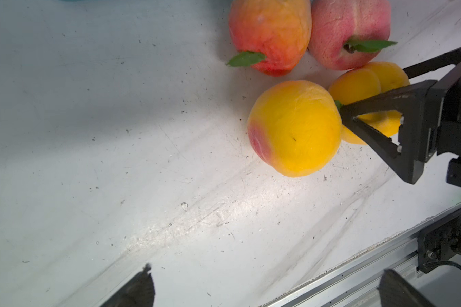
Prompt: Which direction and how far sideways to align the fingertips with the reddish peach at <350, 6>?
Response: right 72 millimeters

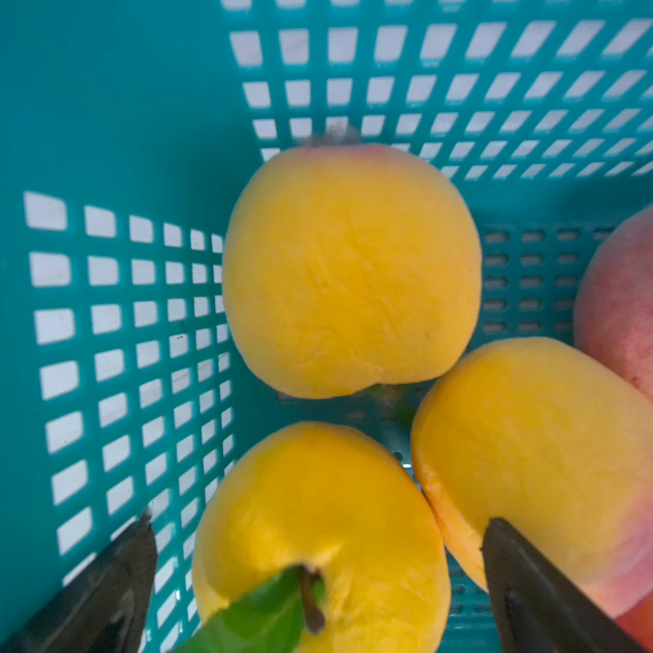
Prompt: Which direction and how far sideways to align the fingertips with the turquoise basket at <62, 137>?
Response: left 49 millimeters

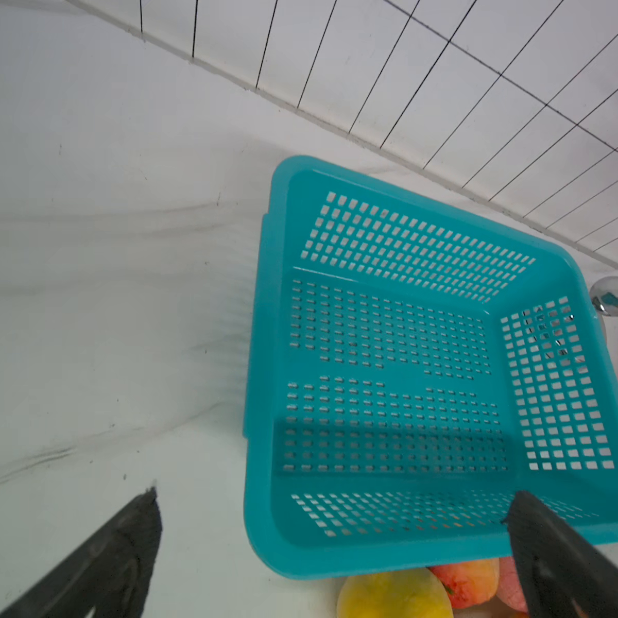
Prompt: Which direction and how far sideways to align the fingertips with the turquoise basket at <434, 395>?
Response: right 119 millimeters

